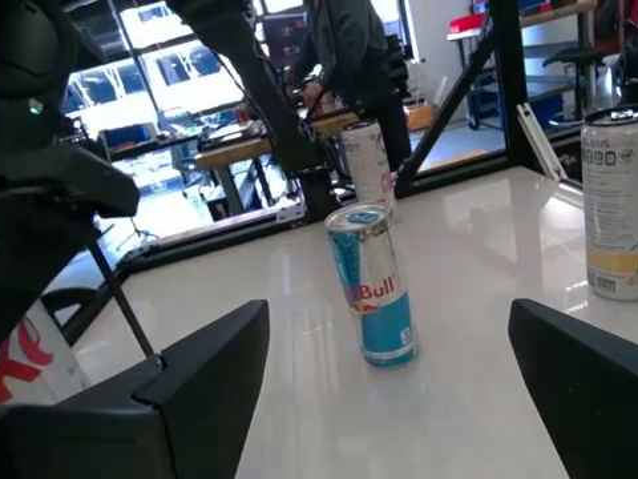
Find the red-and-white can at (31,373) in the image. Is the aluminium beverage can at (359,225) to the right or left of it?

Right

On the screen, to get to the red-and-white can at (31,373), which vertical direction does the aluminium beverage can at (359,225) need to take?

Down

moving the gripper 37 cm forward: do the fingertips end up past the aluminium beverage can at (359,225)? Yes or no?

Yes

